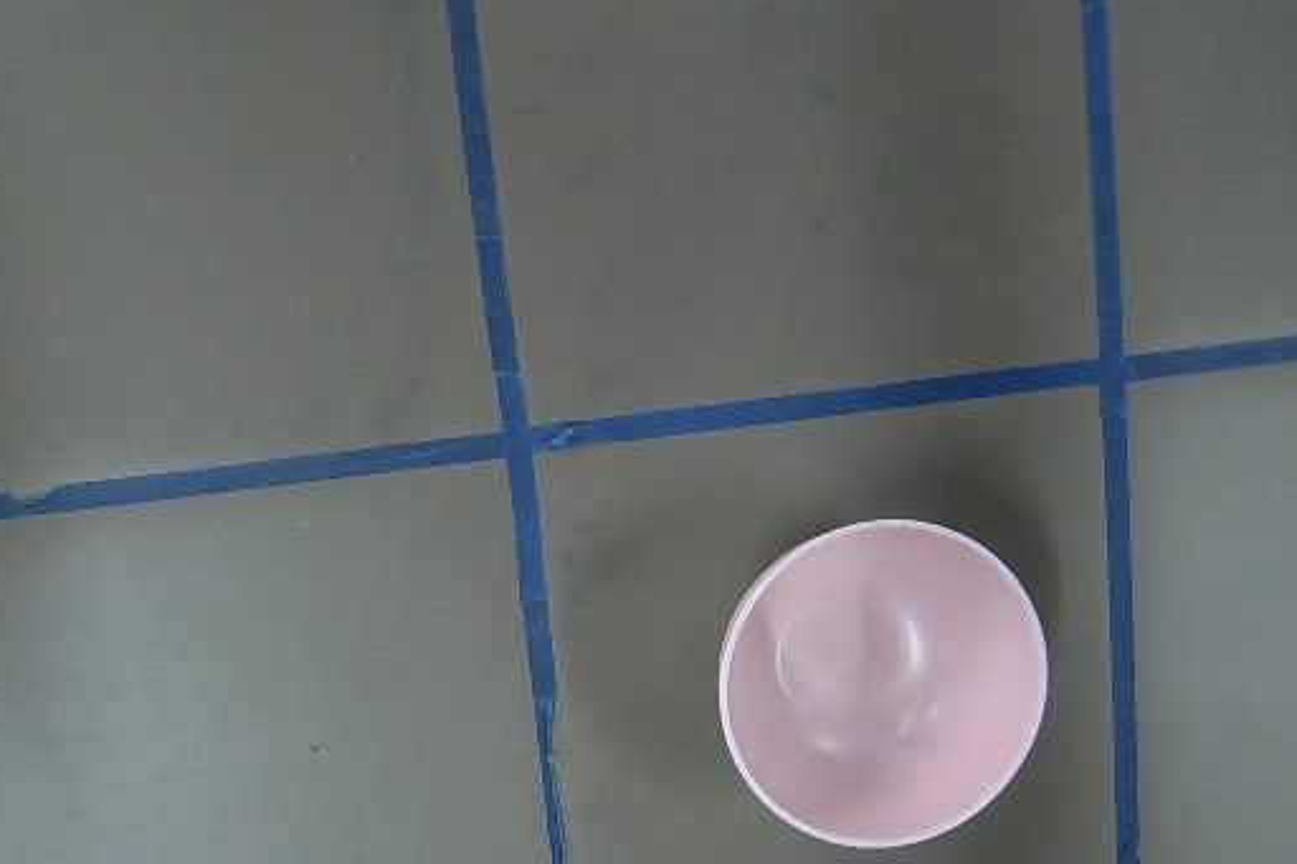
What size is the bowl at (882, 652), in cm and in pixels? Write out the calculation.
Actual size ~ 12.0 cm
Edge pixels: (884, 520), (884, 847)
Apparent size = 847 - 520 = 327 px
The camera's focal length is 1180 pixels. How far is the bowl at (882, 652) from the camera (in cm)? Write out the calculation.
Depth = focal length * actual size / apparent size = 1180 * 12.0 / 327 = 43.3 cm
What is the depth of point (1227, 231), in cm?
45.6
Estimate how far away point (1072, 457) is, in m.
0.466
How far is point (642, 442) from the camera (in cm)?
45.2
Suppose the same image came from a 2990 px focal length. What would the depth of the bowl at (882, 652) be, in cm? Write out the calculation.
Depth = focal length * actual size / apparent size = 2990 * 12.0 / 327 = 109.7 cm
